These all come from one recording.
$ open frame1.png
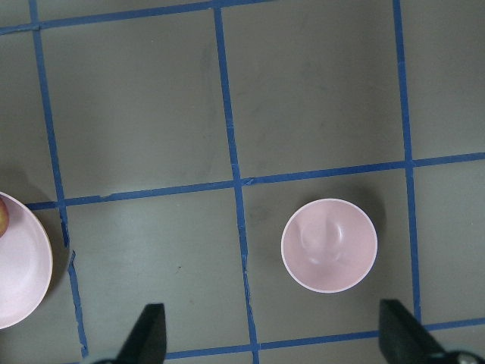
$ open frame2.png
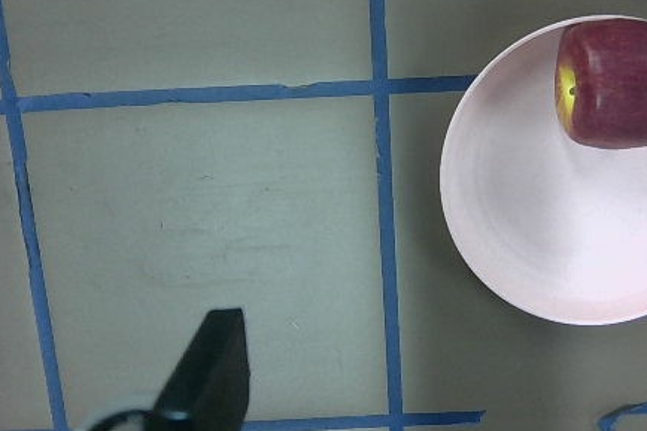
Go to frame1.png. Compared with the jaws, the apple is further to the left in the image.
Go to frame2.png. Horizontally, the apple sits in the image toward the right.
